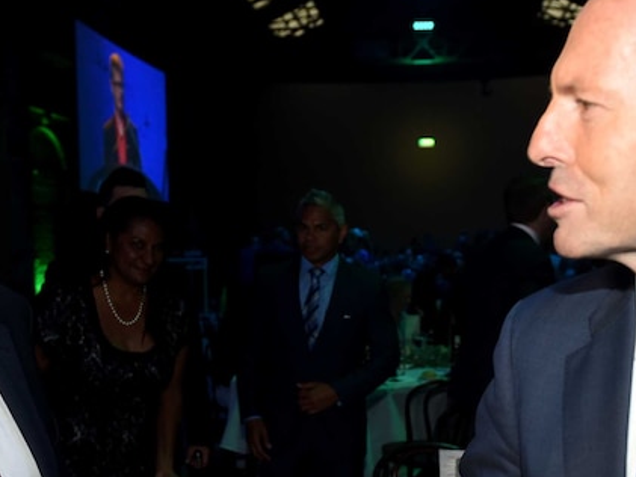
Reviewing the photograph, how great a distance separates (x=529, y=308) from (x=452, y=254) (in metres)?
7.81

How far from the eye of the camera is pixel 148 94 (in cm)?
1018

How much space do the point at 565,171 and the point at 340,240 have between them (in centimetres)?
282

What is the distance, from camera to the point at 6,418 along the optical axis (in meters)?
1.45

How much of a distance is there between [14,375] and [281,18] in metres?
14.8

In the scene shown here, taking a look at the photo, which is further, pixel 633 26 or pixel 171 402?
pixel 171 402

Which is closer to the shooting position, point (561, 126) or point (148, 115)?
point (561, 126)

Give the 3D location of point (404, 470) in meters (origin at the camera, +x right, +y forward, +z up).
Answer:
(0.65, 5.78, -1.75)

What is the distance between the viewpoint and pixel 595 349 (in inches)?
45.6

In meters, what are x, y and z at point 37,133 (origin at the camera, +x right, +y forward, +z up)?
(-2.64, 7.30, 0.98)

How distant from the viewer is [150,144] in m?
10.0

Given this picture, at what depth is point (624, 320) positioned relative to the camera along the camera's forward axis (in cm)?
116

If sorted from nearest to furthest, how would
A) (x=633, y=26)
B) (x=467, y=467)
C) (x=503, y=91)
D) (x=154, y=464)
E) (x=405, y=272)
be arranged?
(x=633, y=26)
(x=467, y=467)
(x=154, y=464)
(x=405, y=272)
(x=503, y=91)

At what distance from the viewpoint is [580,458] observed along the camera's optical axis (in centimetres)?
109

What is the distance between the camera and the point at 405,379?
513cm

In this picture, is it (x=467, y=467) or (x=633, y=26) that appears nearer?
(x=633, y=26)

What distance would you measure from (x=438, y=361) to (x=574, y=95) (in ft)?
16.1

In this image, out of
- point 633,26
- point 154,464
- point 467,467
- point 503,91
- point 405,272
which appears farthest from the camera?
point 503,91

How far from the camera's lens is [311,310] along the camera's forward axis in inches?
151

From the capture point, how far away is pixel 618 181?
102 centimetres

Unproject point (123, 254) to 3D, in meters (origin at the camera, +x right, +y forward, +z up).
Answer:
(-0.76, 3.00, -0.06)

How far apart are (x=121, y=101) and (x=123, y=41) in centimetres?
99

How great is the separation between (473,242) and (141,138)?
18.2 feet
